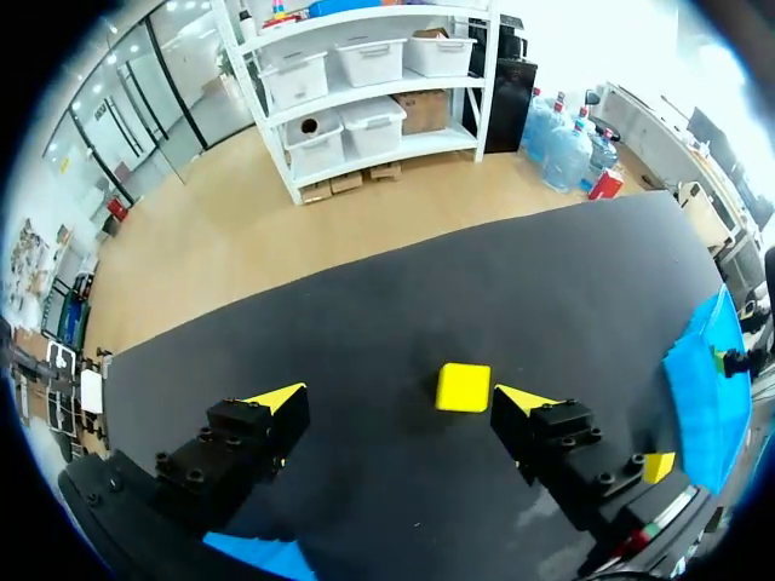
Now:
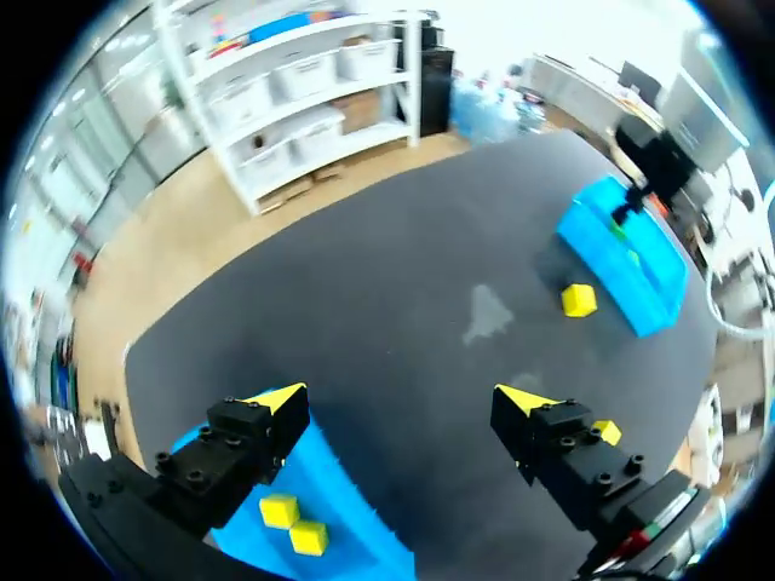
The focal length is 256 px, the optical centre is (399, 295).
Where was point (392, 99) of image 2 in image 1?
[462, 105]
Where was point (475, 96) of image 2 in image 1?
[551, 119]
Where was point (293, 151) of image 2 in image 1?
[347, 143]
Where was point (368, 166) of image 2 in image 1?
[427, 174]
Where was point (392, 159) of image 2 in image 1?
[454, 171]
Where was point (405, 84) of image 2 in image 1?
[477, 91]
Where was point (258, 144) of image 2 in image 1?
[309, 128]
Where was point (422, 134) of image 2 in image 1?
[487, 150]
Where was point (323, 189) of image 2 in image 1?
[375, 189]
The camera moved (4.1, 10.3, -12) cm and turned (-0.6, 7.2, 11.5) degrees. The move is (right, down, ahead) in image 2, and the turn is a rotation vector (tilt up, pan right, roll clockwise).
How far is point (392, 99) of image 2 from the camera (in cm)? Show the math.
Match in image 1: (462, 105)
Lens distortion: too large to triangulate
Depth ≈ 138.7 cm
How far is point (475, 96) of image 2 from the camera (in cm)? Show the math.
Match in image 1: (551, 119)
Lens distortion: too large to triangulate
Depth ≈ 121.7 cm
